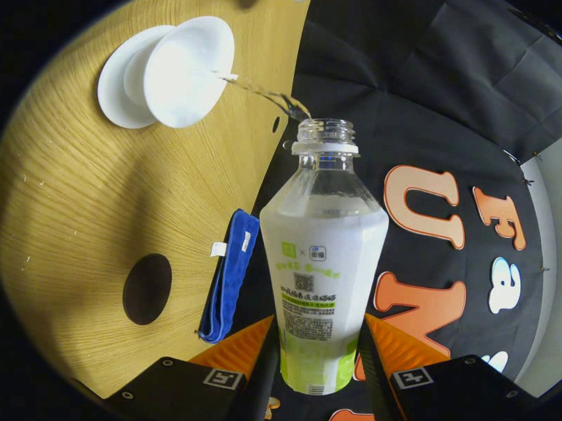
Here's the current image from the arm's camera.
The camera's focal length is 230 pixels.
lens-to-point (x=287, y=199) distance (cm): 8.8
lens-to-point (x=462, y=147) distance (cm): 61.7
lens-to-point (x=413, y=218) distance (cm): 53.9
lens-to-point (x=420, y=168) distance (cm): 59.8
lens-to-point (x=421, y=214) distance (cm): 54.4
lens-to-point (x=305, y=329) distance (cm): 9.0
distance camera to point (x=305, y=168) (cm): 9.6
